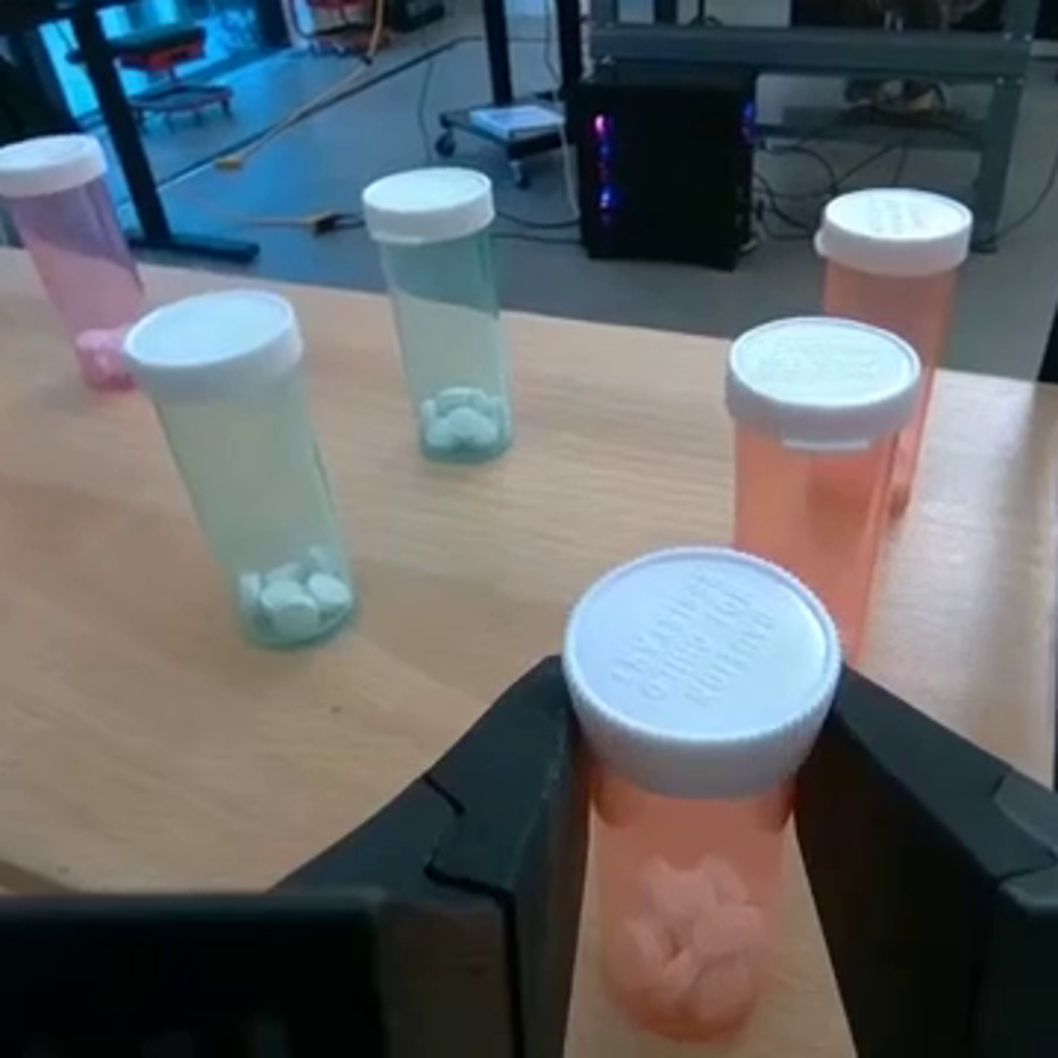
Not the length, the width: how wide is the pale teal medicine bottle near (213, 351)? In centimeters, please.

Roughly 2.3 centimeters

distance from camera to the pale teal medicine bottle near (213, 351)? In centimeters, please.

Roughly 14.4 centimeters

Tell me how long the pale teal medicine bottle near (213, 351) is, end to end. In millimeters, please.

Roughly 66 millimeters

